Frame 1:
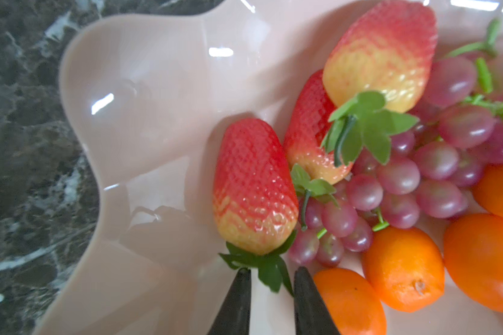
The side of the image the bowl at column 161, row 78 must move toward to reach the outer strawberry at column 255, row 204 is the right.
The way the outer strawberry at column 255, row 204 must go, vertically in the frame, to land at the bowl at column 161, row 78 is up.
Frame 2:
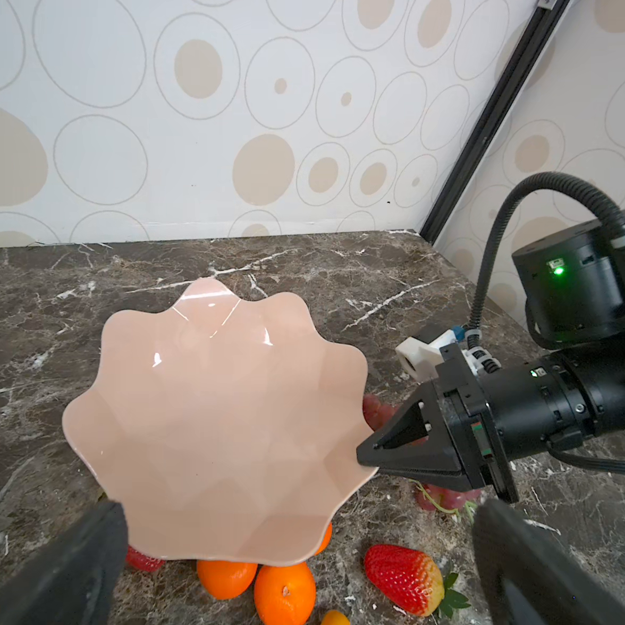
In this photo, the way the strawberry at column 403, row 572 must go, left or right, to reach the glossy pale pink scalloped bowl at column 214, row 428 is left.
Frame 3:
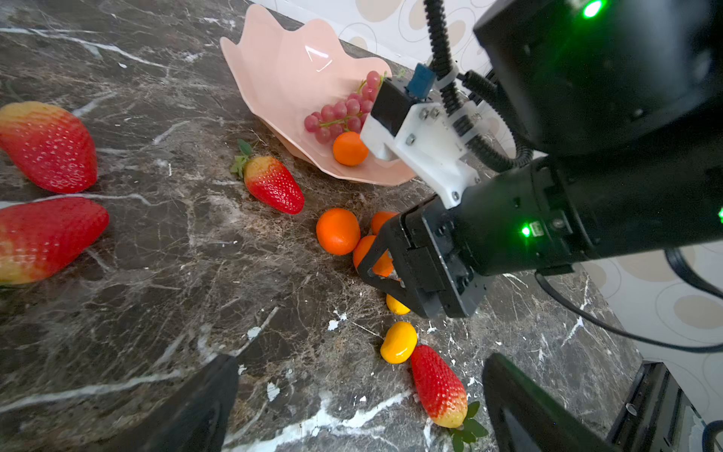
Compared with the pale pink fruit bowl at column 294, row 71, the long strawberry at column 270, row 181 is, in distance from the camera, closer.
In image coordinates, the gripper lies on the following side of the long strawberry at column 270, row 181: right.
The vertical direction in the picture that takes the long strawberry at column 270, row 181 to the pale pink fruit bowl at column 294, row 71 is up.
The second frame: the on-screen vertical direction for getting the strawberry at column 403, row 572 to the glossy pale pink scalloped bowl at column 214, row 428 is up
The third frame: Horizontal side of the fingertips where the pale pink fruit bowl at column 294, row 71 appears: left
